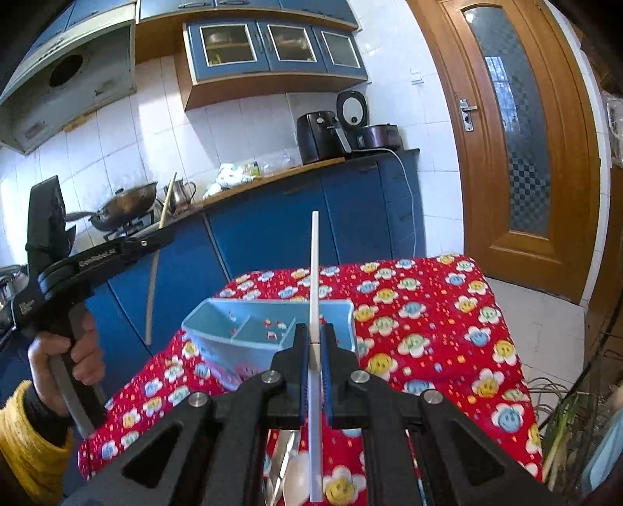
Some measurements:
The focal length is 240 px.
The distance between the lens and the surface at (x=266, y=159) is 48.9 inches.
Of the surface at (x=270, y=329) and the surface at (x=433, y=152), the one nearer the lens is the surface at (x=270, y=329).
Depth-wise, the surface at (x=363, y=102) exceeds the surface at (x=185, y=158) by 10.4 inches.
